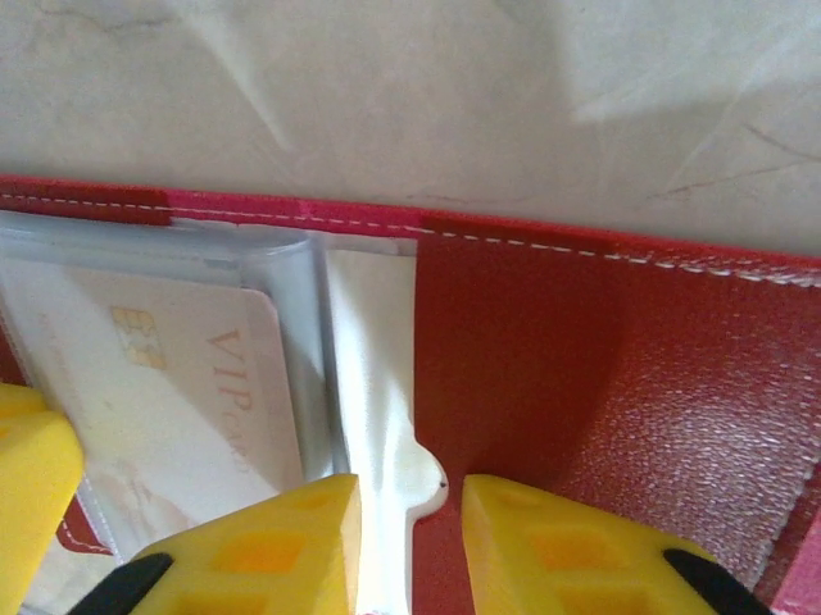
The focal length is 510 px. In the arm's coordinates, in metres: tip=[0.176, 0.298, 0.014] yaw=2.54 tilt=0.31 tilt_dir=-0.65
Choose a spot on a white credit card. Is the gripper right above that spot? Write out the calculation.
White credit card: pixel (163, 370)
Spot straight below the gripper: (417, 487)
Offset right in the picture: about -0.042 m
Offset up in the picture: about 0.026 m
Picture right, in the arm's axes = (cos(yaw), sin(yaw)) = (cos(2.54), sin(2.54)) = (-0.824, 0.566)
Picture up, in the arm's axes = (-sin(yaw), cos(yaw)) = (-0.566, -0.824)
Move = offset right * picture right + offset up * picture up = -0.042 * (-0.824, 0.566) + 0.026 * (-0.566, -0.824) = (0.020, -0.045) m
Goal = tip + move = (0.176, 0.298) + (0.020, -0.045) = (0.196, 0.253) m
Distance to move = sqrt(0.020^2 + (-0.045)^2) = 0.049 m
Lined up (within 0.02 m)? 0.049 >= 0.02, so no
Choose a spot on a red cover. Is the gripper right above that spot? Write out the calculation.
Red cover: pixel (625, 374)
Spot straight below the gripper: (417, 487)
Offset right in the picture: about 0.032 m
Offset up in the picture: about 0.031 m
Picture right, in the arm's axes = (cos(yaw), sin(yaw)) = (cos(2.54), sin(2.54)) = (-0.824, 0.566)
Picture up, in the arm's axes = (-sin(yaw), cos(yaw)) = (-0.566, -0.824)
Move = offset right * picture right + offset up * picture up = 0.032 * (-0.824, 0.566) + 0.031 * (-0.566, -0.824) = (-0.044, -0.007) m
Goal = tip + move = (0.176, 0.298) + (-0.044, -0.007) = (0.132, 0.291) m
Distance to move = sqrt((-0.044)^2 + (-0.007)^2) = 0.045 m
Lined up (within 0.02 m)? 0.045 >= 0.02, so no
